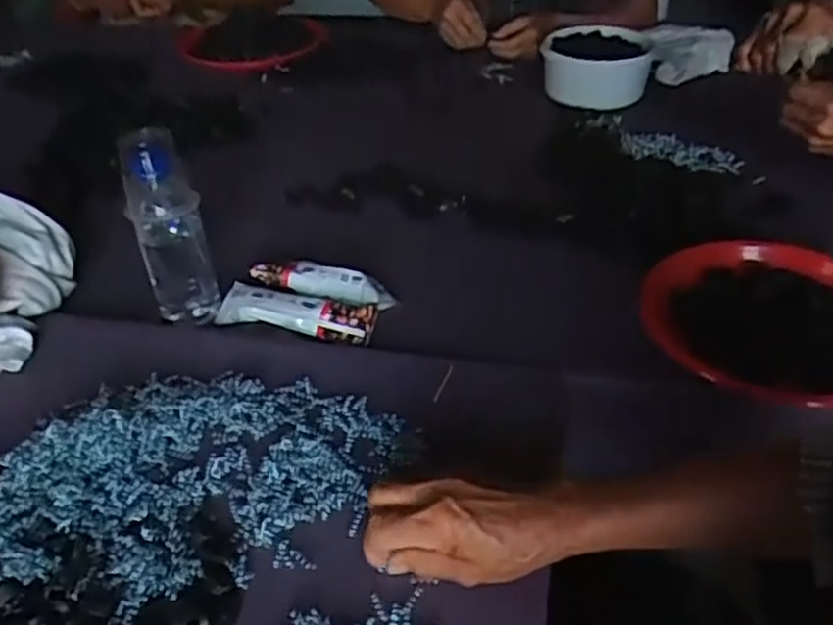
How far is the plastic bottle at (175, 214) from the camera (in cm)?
66.9
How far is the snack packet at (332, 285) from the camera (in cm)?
71.9
